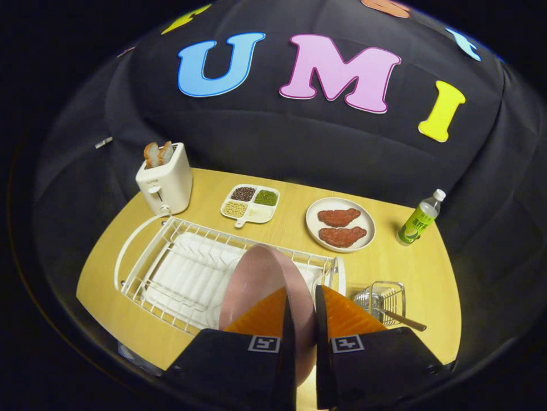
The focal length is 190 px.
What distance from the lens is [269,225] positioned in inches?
19.72

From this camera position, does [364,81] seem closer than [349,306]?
No

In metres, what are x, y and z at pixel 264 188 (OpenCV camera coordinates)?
(-0.032, -0.064, 0.618)

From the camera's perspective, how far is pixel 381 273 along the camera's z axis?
37.5 centimetres

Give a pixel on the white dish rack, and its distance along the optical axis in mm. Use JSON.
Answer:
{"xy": [166, 268], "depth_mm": 381}

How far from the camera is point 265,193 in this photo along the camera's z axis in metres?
0.592

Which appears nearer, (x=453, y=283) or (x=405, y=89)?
(x=453, y=283)

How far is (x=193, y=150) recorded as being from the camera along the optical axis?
2.246ft

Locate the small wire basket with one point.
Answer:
(383, 298)

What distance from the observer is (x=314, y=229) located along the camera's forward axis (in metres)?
0.484

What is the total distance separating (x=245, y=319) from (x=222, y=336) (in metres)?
0.028

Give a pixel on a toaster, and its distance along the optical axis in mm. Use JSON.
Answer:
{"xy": [165, 180], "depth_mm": 433}

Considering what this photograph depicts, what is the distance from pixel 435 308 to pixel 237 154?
33.61 inches

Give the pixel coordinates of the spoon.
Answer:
[404, 321]

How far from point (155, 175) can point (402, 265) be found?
712mm

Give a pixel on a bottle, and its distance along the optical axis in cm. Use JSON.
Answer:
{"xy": [420, 218], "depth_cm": 36.4}

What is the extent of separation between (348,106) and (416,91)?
26.2cm

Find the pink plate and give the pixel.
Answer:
(258, 285)

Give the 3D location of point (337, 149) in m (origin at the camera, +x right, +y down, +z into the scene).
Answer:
(0.211, -0.226, 0.591)

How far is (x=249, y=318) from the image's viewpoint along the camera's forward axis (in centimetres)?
9.3

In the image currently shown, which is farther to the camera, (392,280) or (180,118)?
(180,118)

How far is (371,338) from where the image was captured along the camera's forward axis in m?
0.054

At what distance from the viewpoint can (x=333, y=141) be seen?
22.60 inches
